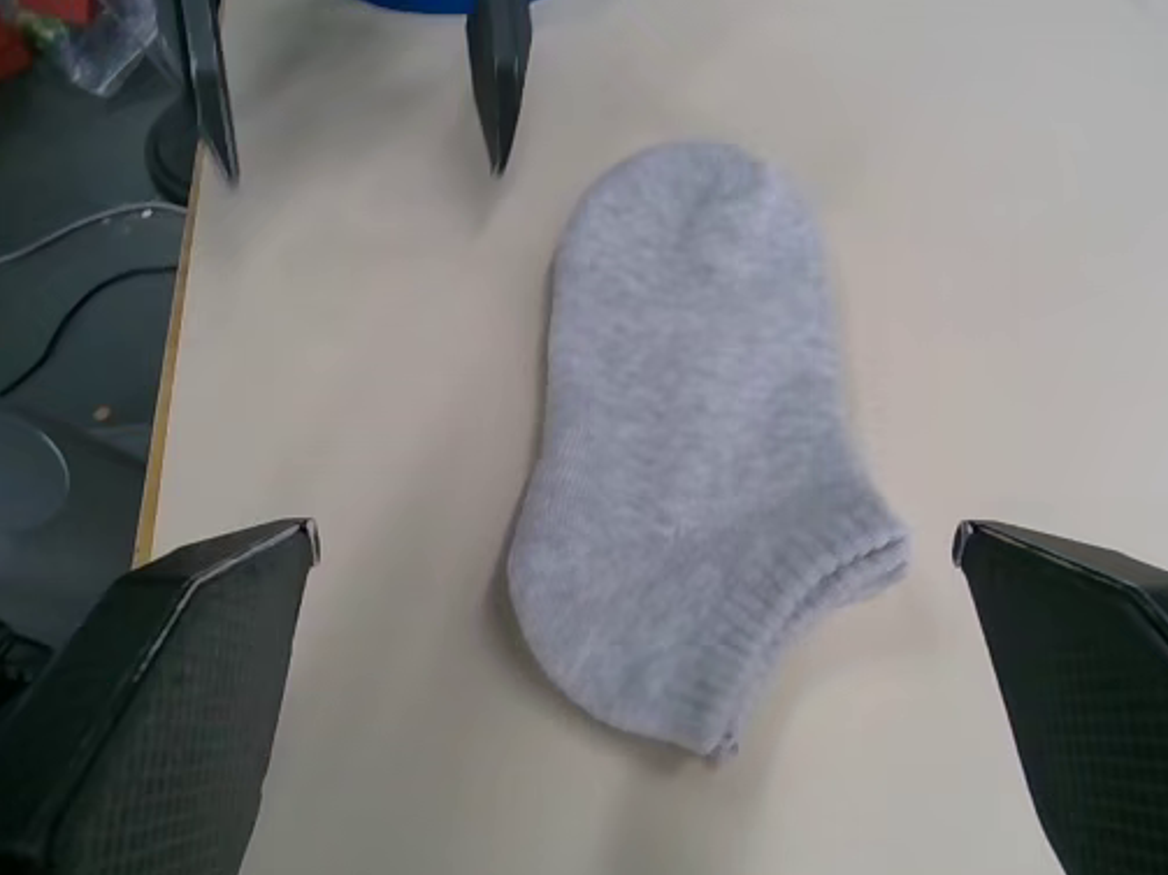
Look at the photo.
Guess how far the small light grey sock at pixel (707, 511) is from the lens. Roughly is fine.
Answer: about 8 in
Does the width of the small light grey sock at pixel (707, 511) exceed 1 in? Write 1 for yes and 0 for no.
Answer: 1
